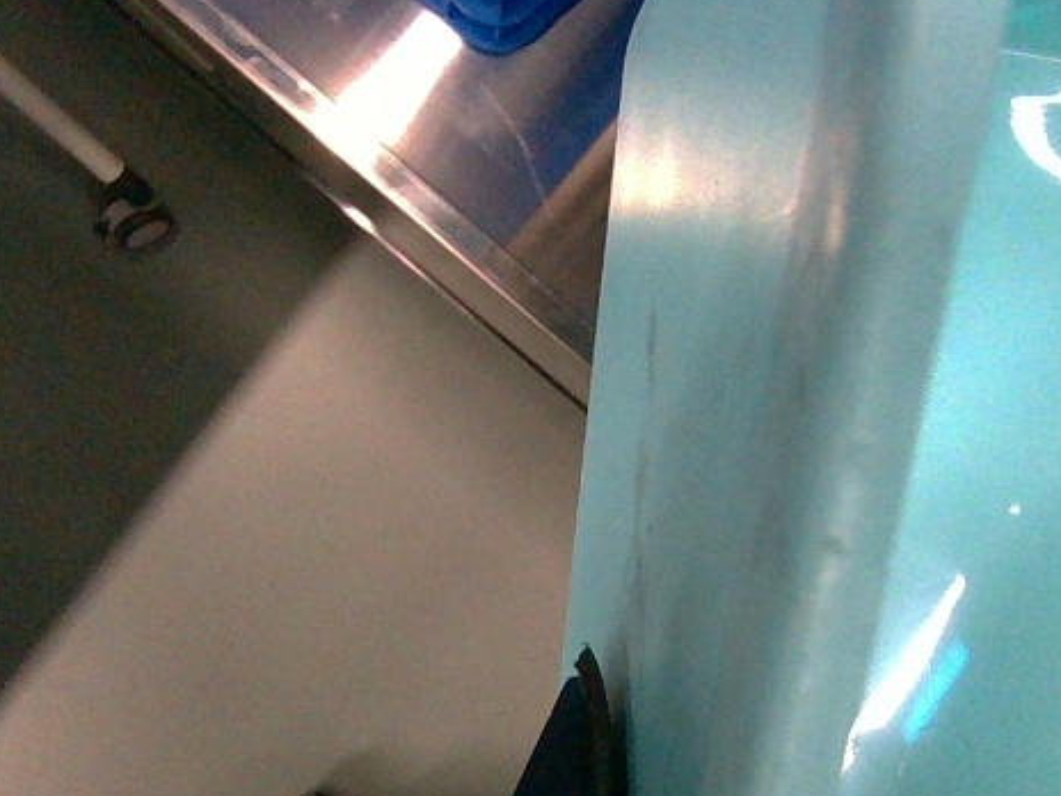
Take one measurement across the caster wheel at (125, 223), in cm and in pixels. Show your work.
True span ≈ 6.4 cm
Endpoints: (106, 239), (156, 199)
Apparent span = √((156 − 106)² + (239 − 199)²) = 64 px
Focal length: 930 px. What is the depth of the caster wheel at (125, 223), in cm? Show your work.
Distance = focal length × true span / apparent span = 930 × 6.4 / 64 = 93.0 cm
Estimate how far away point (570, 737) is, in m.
0.084
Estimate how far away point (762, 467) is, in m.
0.062
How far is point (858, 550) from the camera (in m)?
0.050
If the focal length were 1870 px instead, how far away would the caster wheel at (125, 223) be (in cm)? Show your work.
Distance = focal length × true span / apparent span = 1870 × 6.4 / 64 = 187.0 cm
